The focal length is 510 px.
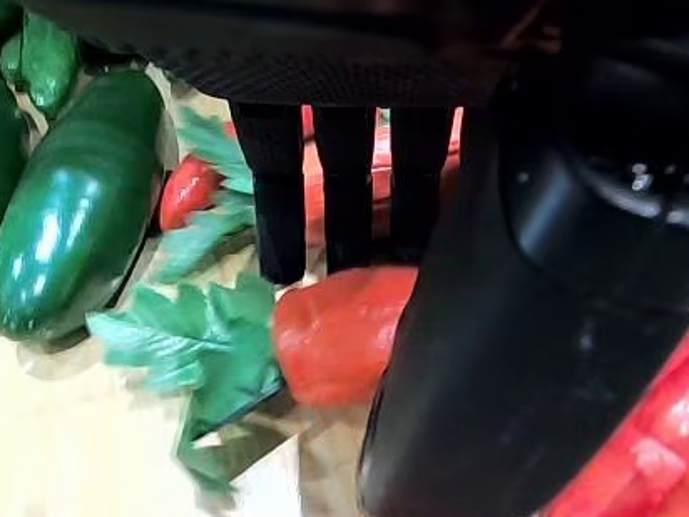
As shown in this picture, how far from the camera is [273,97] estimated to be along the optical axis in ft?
0.257

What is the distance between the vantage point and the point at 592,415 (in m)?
0.058

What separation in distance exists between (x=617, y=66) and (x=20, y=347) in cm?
20.2

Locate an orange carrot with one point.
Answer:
[340,333]

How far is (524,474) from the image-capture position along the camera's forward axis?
6.6cm

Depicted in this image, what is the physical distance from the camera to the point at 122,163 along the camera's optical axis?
0.661 feet

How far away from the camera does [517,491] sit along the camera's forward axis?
2.71 inches

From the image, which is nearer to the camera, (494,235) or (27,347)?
(494,235)

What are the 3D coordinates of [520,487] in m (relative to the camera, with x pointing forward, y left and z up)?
(0.068, -0.024, -0.032)

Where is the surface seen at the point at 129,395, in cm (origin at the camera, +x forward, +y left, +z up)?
(16.6, 6.7, -4.3)

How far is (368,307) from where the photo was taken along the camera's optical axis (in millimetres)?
134

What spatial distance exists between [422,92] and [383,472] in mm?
58

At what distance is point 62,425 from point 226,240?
8.1 centimetres

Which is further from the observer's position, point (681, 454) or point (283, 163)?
point (283, 163)

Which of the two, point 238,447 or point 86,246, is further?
point 86,246

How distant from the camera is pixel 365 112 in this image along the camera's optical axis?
13.0cm

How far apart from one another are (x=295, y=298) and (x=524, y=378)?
92mm

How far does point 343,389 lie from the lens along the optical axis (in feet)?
0.437
